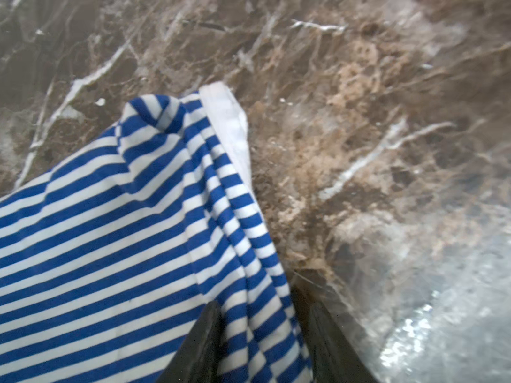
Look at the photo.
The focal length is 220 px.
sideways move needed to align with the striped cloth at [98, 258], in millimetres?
Left by 85 mm
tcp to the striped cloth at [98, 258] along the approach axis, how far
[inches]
0.8 in
